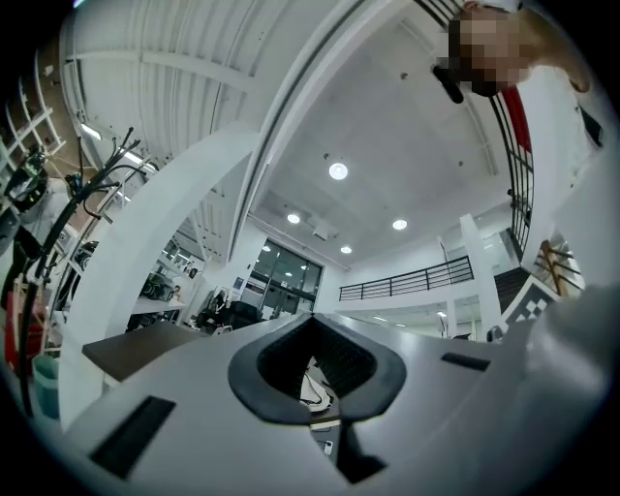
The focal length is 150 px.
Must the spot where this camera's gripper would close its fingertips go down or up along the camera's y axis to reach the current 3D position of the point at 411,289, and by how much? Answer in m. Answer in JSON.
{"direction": "down", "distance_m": 1.664}

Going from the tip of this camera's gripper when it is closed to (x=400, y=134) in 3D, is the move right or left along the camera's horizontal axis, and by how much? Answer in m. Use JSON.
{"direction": "right", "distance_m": 2.622}

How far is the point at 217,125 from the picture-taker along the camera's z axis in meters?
1.27

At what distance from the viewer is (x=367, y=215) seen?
233.80 inches

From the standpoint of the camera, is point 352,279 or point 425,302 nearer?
point 425,302

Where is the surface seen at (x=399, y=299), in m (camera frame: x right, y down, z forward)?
(3.311, 2.137, 4.750)

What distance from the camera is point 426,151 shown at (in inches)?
132.62

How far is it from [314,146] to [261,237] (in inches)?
172.97

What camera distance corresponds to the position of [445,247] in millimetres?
4936

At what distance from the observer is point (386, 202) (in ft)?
17.16

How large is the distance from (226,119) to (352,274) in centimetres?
789.0

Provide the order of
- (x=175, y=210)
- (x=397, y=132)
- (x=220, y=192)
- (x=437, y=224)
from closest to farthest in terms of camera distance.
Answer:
(x=175, y=210), (x=220, y=192), (x=397, y=132), (x=437, y=224)

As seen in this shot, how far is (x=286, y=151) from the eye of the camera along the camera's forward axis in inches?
183.09

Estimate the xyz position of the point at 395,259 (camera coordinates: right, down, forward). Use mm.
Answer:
(3841, 748, 6036)

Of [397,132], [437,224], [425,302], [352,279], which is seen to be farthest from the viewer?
[352,279]

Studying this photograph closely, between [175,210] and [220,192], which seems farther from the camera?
[220,192]

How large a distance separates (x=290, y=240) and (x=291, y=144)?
4309 mm

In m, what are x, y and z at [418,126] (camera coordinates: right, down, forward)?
(3.089, -3.325, 2.916)

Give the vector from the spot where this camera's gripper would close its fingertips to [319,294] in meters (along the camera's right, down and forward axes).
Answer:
(0.411, 2.484, 6.842)

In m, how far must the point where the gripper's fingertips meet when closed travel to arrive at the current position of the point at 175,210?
0.90

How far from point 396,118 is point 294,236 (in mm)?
6161

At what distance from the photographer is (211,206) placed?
2740 mm

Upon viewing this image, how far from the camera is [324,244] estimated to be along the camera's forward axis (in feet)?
26.00

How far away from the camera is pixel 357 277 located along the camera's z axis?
7223 millimetres

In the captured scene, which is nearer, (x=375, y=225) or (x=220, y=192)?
(x=220, y=192)

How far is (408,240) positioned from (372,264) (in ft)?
6.91

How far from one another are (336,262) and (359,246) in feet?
5.46
